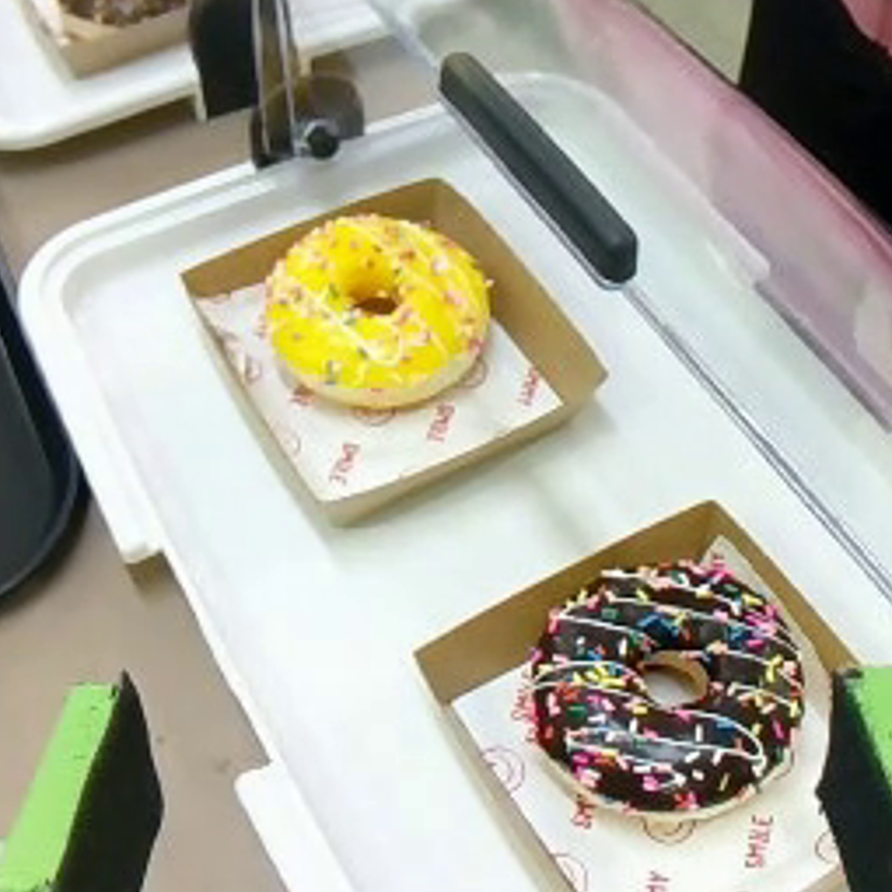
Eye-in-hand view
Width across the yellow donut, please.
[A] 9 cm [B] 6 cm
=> A
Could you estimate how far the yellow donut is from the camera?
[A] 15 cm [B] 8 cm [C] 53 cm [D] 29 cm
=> C
